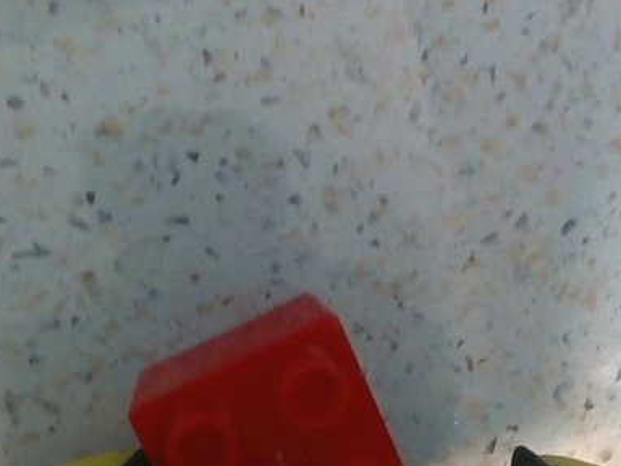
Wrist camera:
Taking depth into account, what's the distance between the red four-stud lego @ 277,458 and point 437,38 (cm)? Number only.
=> 7.2
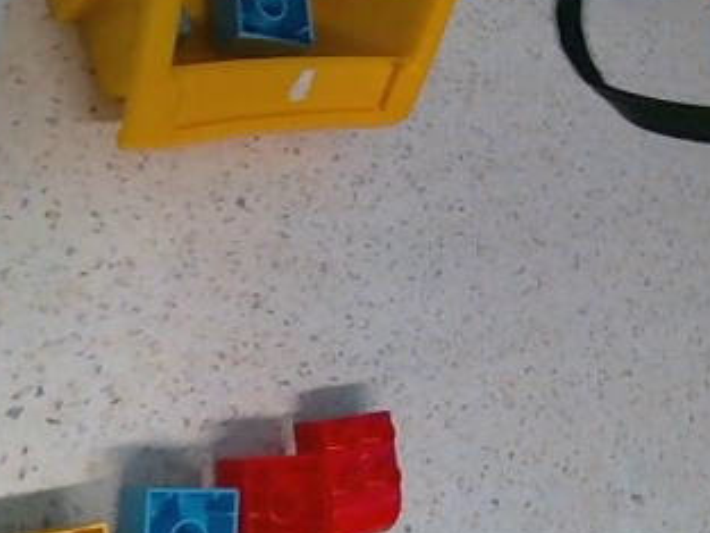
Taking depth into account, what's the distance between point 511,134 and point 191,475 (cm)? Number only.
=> 23.0
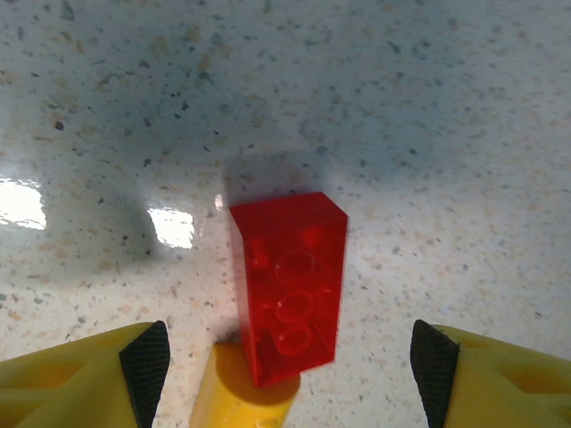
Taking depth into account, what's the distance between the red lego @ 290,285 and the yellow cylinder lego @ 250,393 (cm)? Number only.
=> 4.5
